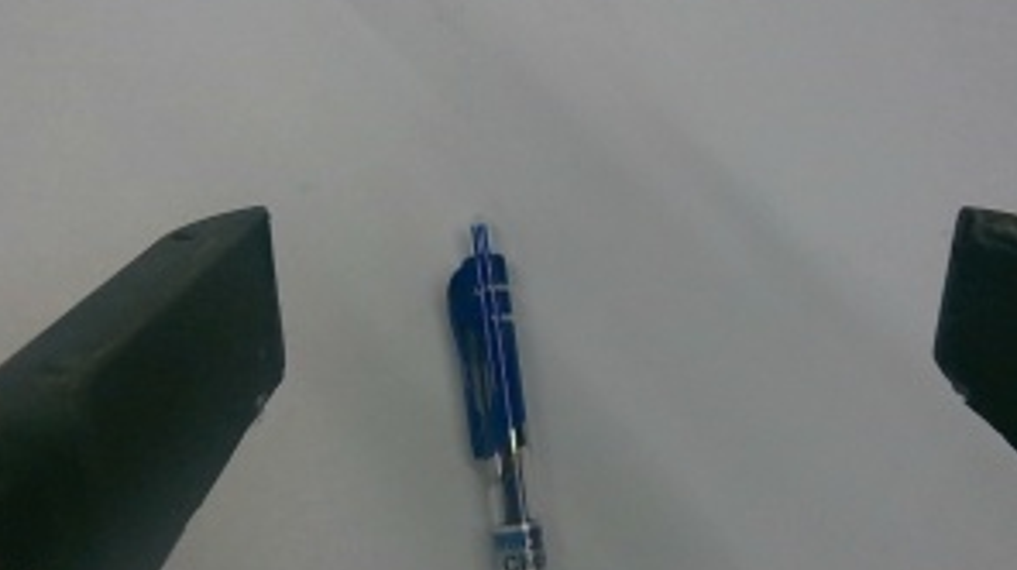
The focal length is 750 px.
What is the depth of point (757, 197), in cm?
22.3
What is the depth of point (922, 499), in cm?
20.4
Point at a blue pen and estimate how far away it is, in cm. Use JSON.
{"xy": [482, 307], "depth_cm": 19.2}
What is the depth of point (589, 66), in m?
0.23
